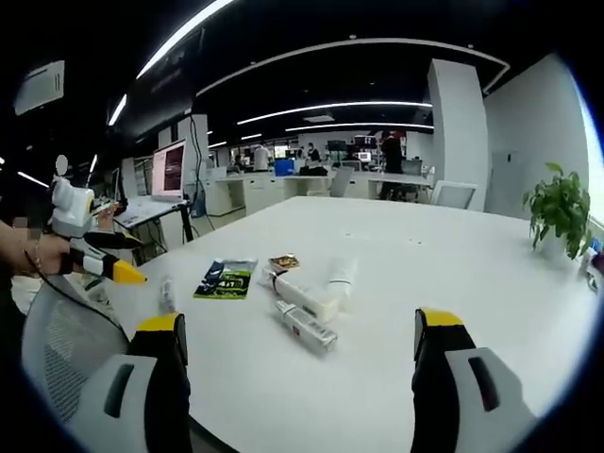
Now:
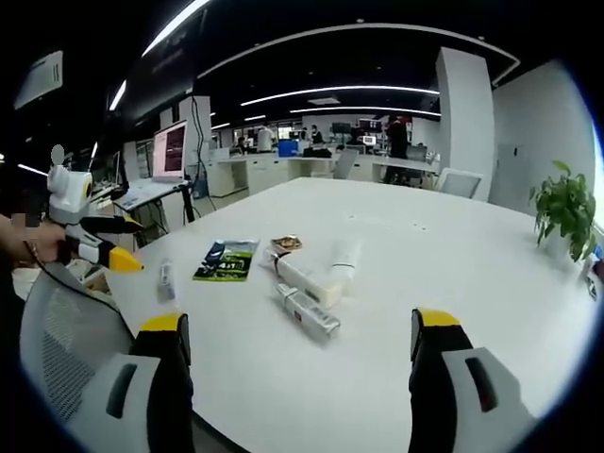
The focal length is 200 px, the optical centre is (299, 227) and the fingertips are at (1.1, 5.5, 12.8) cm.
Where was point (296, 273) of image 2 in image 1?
[294, 290]
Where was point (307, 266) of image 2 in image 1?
[304, 283]
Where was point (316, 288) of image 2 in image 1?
[313, 303]
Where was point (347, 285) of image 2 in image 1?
[344, 301]
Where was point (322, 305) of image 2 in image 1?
[319, 319]
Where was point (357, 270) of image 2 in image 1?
[353, 286]
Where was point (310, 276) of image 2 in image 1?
[308, 292]
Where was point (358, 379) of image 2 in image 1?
[356, 389]
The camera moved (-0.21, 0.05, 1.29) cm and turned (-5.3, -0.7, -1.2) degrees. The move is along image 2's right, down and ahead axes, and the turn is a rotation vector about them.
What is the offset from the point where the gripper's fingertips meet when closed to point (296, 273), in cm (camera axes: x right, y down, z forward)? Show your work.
Same point in image 1: (294, 290)
Lens distortion: small
Without the rotation = (294, 290) rotated by (5.3, 0.7, 1.2) degrees = (295, 270)
Shift in y = 270 − 273 = -3 px, too small to triangulate
Depth ≈ 30.6 cm
Right of the camera ≈ -0.4 cm
Down from the camera ≈ 7.2 cm
From the fingertips = (right, down, depth) − fingertips = (-0.4, 7.2, 30.6) − (1.1, 5.5, 12.8) = (-1.5, 1.7, 17.8) cm
Is that point where the fingertips would close? no
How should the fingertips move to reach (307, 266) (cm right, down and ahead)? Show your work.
Same point in image 1: (304, 283)
Lens distortion: small
Without the rotation = (304, 283) rotated by (5.3, 0.7, 1.2) degrees = (305, 264)
Shift in x = 305 − 307 = -2 px, too small to triangulate
Depth ≈ 32.0 cm
Right of the camera = (x − centre x) × depth ÷ focal length = (307 − 299) × 32.0 ÷ 200 = 1.3 cm
Down from the camera = (y − centre y) × depth ÷ focal length = (266 − 227) × 32.0 ÷ 200 = 6.2 cm
From the fingertips = (right, down, depth) − fingertips = (1.3, 6.2, 32.0) − (1.1, 5.5, 12.8) = (0.2, 0.7, 19.2) cm
Is that point where the fingertips would close? no
